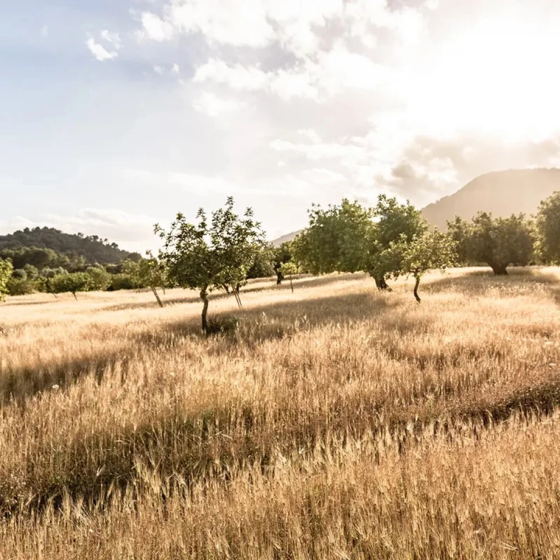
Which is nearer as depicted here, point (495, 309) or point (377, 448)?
point (377, 448)

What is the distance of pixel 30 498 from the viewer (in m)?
3.48

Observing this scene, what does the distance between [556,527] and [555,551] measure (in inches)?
12.8

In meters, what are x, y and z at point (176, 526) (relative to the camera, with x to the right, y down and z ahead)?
(-0.82, 1.96, 2.76)

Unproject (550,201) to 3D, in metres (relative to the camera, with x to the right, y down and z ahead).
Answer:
(25.22, -7.28, 32.34)

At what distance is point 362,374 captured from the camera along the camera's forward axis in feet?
22.6

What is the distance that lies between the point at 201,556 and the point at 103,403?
3.89m

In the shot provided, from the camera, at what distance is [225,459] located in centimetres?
426

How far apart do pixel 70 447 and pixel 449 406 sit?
5438mm

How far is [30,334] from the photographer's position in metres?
14.8

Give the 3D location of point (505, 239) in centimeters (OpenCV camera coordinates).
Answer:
(2693, -484, 4138)

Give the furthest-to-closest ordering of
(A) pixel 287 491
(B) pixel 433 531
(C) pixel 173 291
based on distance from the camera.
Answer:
(C) pixel 173 291
(A) pixel 287 491
(B) pixel 433 531

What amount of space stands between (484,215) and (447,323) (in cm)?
4107

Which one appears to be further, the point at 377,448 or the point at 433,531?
the point at 377,448

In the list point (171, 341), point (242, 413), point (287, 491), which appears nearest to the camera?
point (287, 491)

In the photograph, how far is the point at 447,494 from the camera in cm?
288

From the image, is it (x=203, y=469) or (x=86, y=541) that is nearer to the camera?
(x=86, y=541)

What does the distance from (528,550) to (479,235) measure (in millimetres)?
47290

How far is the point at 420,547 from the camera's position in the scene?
2.33 metres

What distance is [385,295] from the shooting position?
86.1 ft

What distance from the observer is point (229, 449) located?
440 cm

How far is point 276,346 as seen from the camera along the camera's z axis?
30.1 ft

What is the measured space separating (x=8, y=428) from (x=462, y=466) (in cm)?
582
